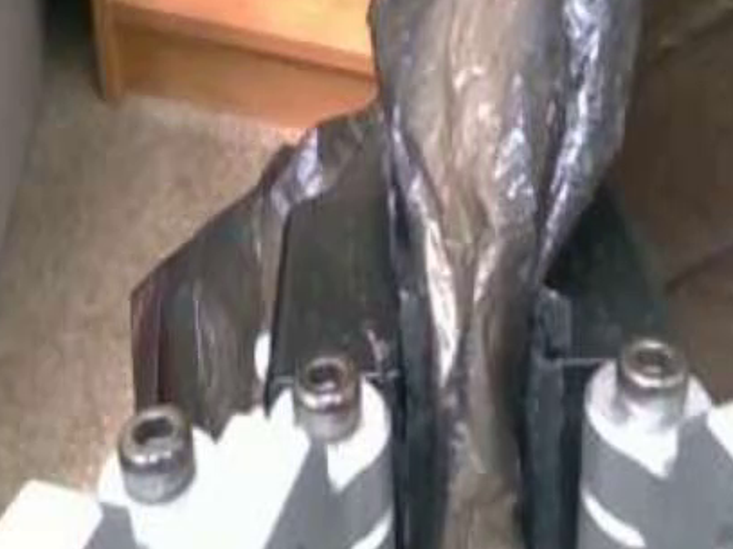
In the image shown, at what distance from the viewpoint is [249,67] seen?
57.8 cm

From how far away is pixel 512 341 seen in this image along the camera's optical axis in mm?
106

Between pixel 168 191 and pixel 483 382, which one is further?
pixel 168 191

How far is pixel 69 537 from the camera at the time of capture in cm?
8.5

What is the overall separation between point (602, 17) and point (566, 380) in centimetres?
3.7

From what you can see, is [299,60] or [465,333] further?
[299,60]

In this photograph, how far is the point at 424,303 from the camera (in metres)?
0.109

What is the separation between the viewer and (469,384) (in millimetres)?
105

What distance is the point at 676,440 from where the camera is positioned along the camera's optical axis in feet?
0.312

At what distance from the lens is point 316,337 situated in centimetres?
10.8

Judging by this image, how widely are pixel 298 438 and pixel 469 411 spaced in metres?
0.024

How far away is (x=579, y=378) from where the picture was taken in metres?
0.103

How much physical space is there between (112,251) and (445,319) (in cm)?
45.0

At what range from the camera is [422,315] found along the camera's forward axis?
108 millimetres

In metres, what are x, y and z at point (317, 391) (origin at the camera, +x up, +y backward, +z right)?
(-0.010, -0.099, -0.005)

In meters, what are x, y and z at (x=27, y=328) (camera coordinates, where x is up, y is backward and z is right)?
(-0.022, -0.492, -0.188)

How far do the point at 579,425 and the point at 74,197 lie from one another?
49.0 cm

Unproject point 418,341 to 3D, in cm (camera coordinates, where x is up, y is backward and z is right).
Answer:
(-0.6, -10.8, 0.6)

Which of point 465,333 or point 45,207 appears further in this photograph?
point 45,207

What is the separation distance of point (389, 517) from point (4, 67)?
43.4cm
